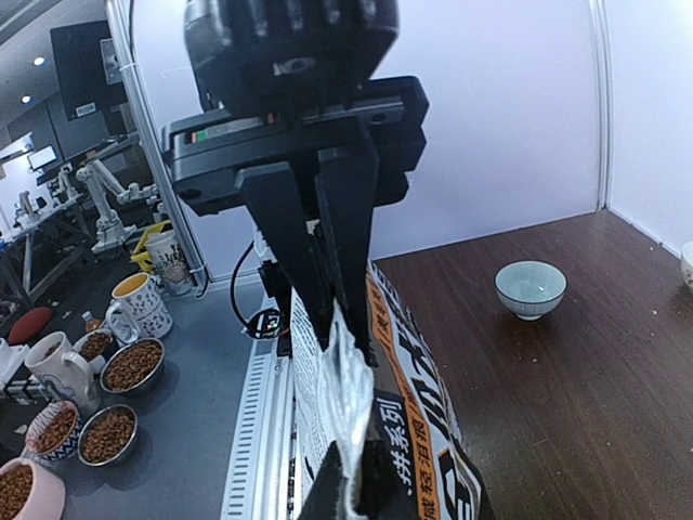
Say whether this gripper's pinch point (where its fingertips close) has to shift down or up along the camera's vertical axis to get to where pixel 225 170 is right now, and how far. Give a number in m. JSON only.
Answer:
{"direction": "up", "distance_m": 0.084}

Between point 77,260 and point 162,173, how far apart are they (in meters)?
3.846

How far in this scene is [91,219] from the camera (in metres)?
3.524

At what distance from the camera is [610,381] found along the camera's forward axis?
0.375 metres

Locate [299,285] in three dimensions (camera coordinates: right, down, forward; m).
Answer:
(-0.018, 0.009, 0.121)

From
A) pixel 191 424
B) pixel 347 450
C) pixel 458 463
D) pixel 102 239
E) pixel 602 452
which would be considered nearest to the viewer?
pixel 347 450

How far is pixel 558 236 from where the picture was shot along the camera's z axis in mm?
702

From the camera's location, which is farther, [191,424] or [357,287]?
[191,424]

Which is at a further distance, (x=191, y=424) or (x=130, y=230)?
(x=130, y=230)

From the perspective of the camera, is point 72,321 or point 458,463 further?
point 72,321

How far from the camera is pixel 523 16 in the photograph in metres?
0.597

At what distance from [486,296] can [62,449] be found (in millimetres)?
726

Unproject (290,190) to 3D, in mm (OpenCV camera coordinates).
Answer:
(-20, -22, 116)

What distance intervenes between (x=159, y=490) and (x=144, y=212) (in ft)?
3.793

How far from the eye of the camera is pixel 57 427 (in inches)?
15.99

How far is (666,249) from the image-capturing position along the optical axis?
1.850 feet

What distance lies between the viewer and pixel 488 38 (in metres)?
0.619

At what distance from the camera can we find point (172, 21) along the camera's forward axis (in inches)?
21.93

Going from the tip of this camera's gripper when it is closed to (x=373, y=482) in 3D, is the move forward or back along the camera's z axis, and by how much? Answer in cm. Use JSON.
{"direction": "back", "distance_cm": 2.3}

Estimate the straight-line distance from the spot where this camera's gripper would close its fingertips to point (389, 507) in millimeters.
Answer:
33

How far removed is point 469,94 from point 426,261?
35.6cm

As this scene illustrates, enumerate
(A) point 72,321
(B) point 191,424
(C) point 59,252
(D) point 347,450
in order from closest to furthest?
(D) point 347,450 → (B) point 191,424 → (A) point 72,321 → (C) point 59,252

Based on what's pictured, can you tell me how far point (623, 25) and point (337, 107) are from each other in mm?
845

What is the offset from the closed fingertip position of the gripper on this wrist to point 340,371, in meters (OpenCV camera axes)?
(-0.005, -0.020, 0.017)

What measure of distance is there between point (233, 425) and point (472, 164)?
0.667 meters

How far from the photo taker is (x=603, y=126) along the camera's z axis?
0.703 m

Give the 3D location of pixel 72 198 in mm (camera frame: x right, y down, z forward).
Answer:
(-2991, -632, 3099)
